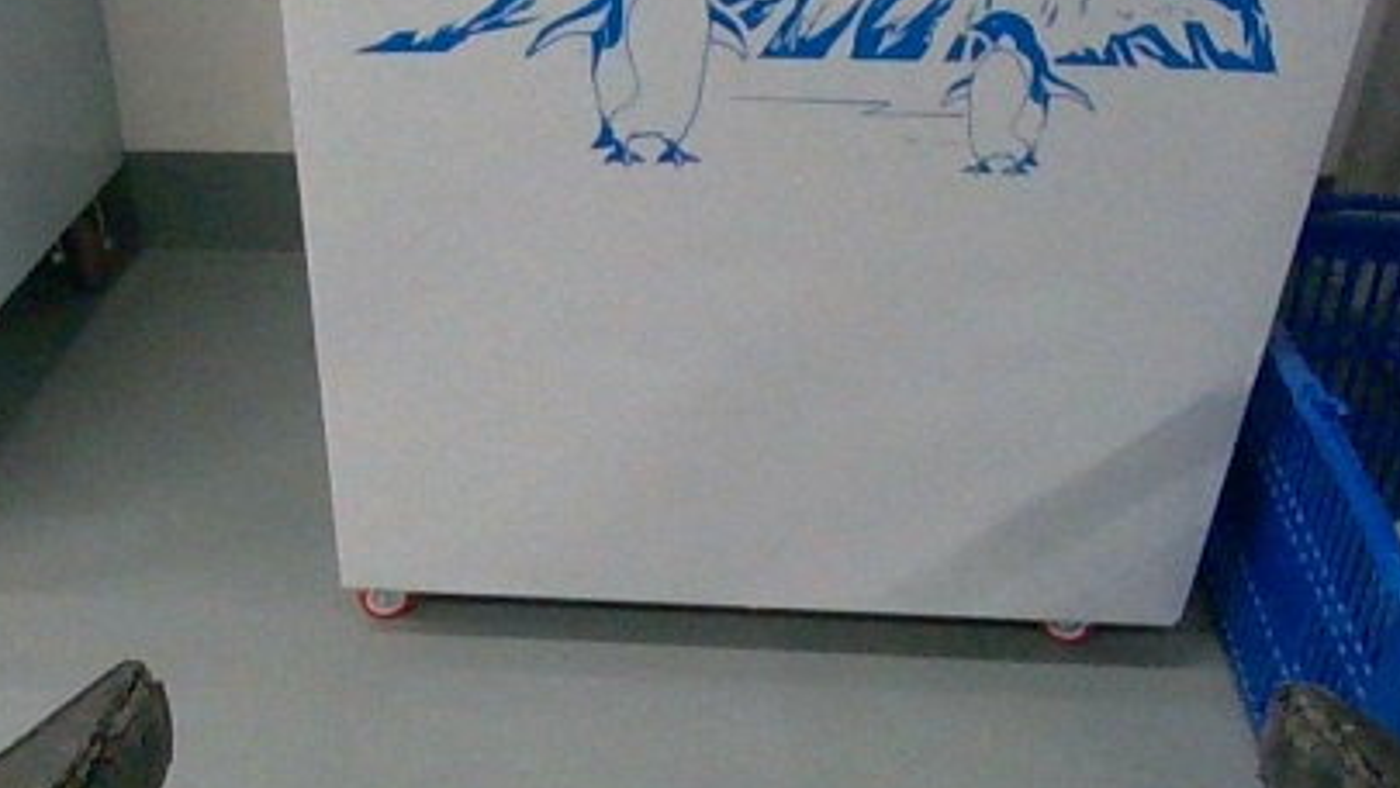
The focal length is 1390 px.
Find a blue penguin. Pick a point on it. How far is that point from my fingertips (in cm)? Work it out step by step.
Where the fingertips would meet: at (711, 725), depth ~ 10.2 cm
Blue penguin: at (1011, 84), depth ~ 63.6 cm
Ahead = object depth - fingertip depth = 63.6 - 10.2 = 53.4 cm
Right of the fingertips ~ 18.6 cm
Down from the fingertips ~ -18.3 cm
Total distance = sqrt(ahead**2 + right**2 + down**2) = sqrt(53.4**2 + 18.6**2 + (-18.3)**2) = 59.4 cm
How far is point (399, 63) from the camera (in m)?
0.654
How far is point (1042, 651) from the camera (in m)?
0.838
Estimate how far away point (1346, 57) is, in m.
0.619
